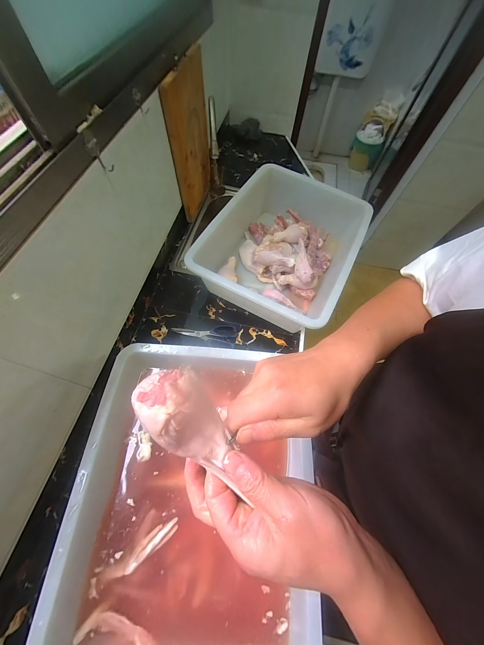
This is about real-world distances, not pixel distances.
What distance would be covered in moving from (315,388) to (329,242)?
74.7cm

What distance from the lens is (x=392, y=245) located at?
4.633 ft

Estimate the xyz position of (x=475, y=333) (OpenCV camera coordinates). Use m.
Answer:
(0.197, 0.009, 0.197)

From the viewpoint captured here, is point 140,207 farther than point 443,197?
No

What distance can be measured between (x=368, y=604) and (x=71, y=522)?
0.41m

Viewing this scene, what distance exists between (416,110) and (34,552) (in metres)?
1.91

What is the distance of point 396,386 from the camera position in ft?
0.84

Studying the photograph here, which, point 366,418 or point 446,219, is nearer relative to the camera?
point 366,418

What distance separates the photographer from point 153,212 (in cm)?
57.2

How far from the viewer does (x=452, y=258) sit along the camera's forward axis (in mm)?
267

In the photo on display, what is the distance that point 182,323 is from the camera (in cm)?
65.8

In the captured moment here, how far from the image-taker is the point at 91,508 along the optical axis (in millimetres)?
385

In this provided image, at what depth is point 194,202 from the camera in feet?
2.61

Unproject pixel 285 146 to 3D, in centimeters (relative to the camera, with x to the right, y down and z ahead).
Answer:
(20.4, -81.7, 108.1)

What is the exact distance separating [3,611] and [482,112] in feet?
5.33

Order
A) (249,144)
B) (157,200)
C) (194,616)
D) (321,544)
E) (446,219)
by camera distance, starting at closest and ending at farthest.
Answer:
(321,544)
(194,616)
(157,200)
(249,144)
(446,219)

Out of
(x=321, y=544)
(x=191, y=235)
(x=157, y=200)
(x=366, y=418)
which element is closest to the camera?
(x=321, y=544)

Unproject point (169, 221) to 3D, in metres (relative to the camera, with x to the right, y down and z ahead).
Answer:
(-0.216, -0.300, 0.691)

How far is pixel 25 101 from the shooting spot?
28.2 cm

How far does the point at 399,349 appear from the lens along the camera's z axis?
27.3cm

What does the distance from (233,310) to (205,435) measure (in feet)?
1.69

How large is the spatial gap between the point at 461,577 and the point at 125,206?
63.4cm

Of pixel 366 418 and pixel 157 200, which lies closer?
pixel 366 418
